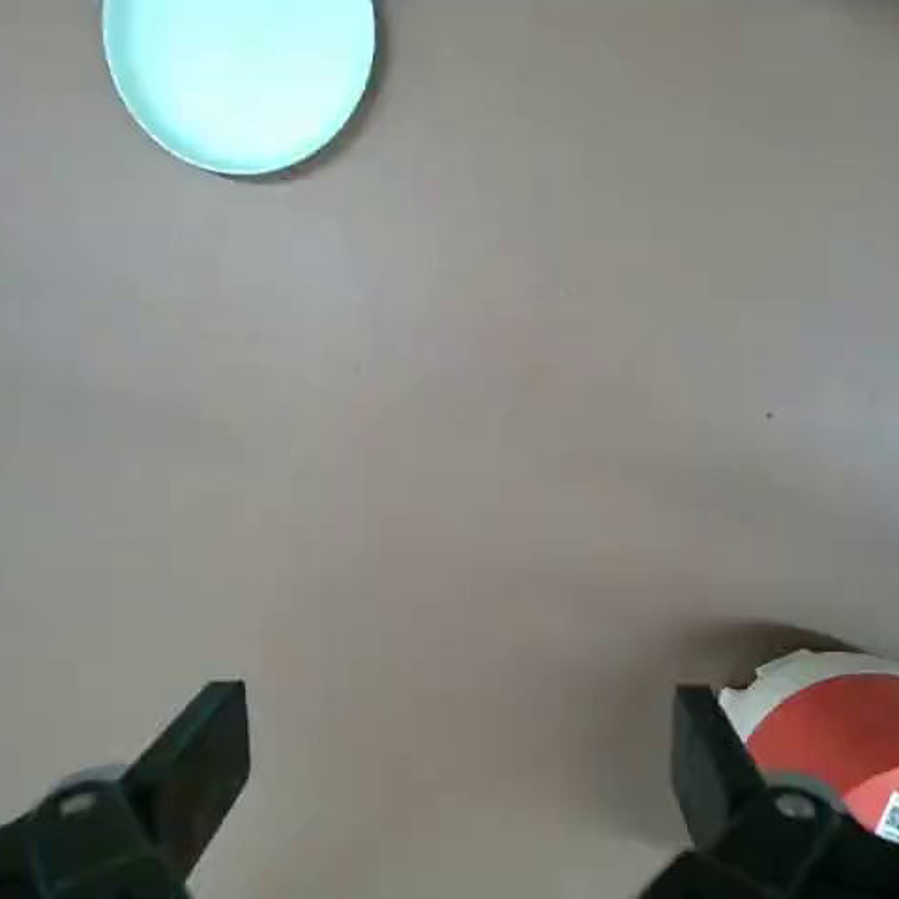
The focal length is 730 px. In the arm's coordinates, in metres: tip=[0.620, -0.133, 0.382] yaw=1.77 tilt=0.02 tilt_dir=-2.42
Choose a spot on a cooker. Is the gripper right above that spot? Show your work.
Cooker: pixel (875, 751)
Where the gripper would land: (506, 472)
Gap right in the image ≈ 0.202 m
Gap up in the image ≈ -0.132 m
Image right, in the arm's axes = (cos(yaw), sin(yaw)) = (cos(1.77), sin(1.77)) = (-0.198, 0.980)
Image up, in the arm's axes = (-sin(yaw), cos(yaw)) = (-0.980, -0.198)
Move = gap right * image right + gap up * image up = 0.202 * (-0.198, 0.980) + (-0.132) * (-0.980, -0.198) = (0.089, 0.224) m
New position = tip + move = (0.620, -0.133) + (0.089, 0.224) = (0.709, 0.091) m
Length of the move = sqrt(0.089^2 + 0.224^2) = 0.241 m
Lined up (within 0.02 m)? 0.241 >= 0.02, so no
